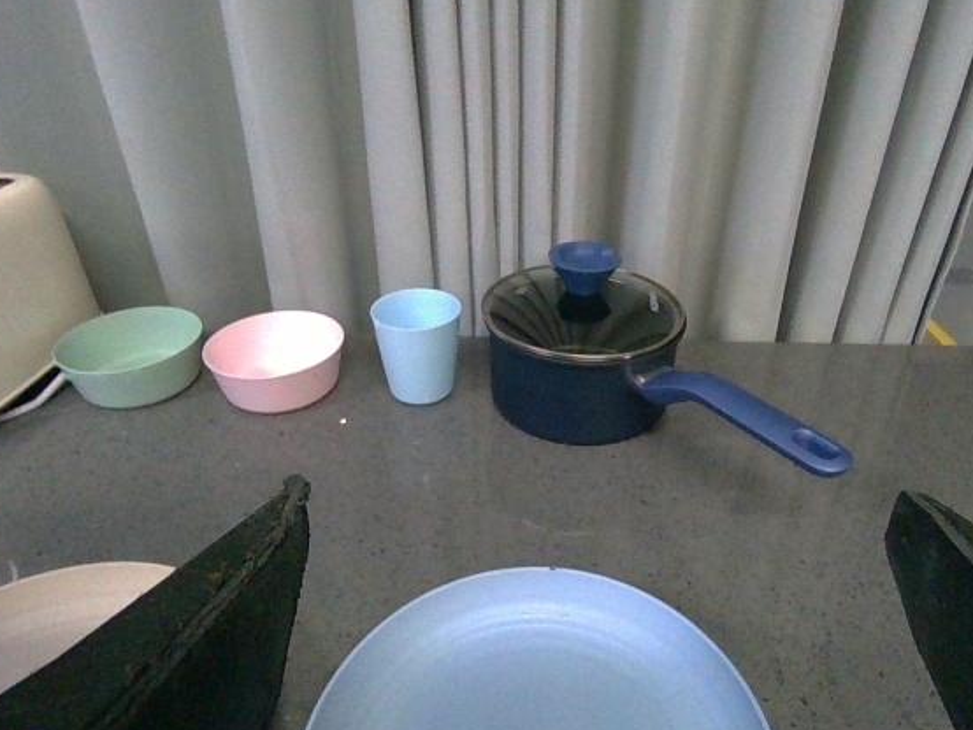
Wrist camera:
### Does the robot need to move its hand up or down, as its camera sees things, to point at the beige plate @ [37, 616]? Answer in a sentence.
It has to go down to point at the beige plate @ [37, 616].

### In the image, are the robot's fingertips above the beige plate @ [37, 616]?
Yes.

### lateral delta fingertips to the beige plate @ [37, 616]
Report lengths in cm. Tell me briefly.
Something like 29.0 centimeters to the left.

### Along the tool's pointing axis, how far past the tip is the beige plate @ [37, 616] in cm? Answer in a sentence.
I'd say 18.7 centimeters.

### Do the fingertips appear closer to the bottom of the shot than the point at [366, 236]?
Yes.

